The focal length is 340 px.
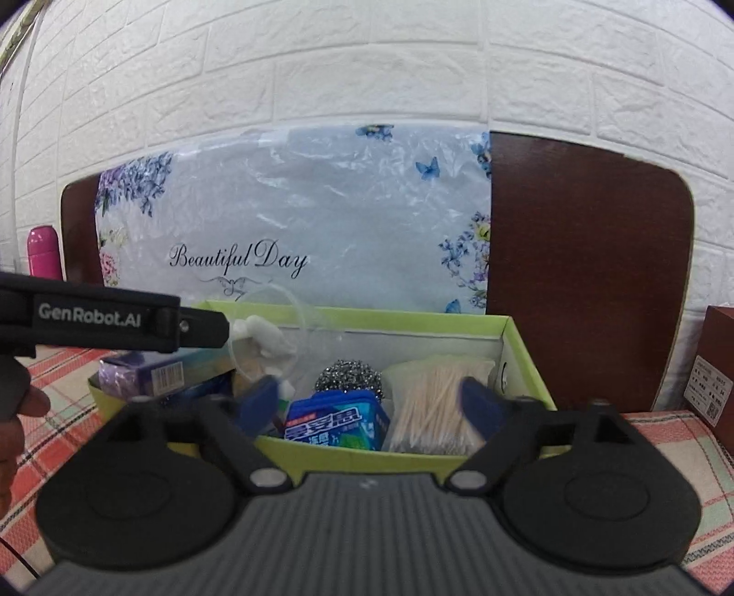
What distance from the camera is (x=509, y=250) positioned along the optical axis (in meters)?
0.25

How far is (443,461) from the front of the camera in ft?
0.41

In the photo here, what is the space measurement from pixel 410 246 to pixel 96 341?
23.0 centimetres

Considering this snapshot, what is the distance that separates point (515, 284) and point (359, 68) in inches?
9.29

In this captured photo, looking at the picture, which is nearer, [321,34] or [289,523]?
[289,523]

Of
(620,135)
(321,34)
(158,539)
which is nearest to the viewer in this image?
(158,539)

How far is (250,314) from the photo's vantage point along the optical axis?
0.965ft

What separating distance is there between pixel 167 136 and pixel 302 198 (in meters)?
0.21

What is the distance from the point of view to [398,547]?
0.04m

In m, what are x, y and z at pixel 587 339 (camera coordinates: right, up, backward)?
(0.193, -0.036, -0.254)

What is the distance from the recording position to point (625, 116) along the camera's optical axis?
0.21 m

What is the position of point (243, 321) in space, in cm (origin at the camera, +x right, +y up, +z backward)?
(-11.2, -2.1, -29.1)

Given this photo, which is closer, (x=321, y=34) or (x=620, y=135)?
(x=620, y=135)

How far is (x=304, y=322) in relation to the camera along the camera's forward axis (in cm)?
28.7

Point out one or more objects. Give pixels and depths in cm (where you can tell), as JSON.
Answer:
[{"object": "blue gum pack", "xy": [335, 424], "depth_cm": 16.6}, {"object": "steel scourer", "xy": [349, 376], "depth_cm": 19.9}, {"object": "pink bottle", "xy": [44, 255]}, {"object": "brown board", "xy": [587, 275], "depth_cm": 24.1}]

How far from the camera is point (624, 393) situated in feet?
0.83

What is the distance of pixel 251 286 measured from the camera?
1.038 feet
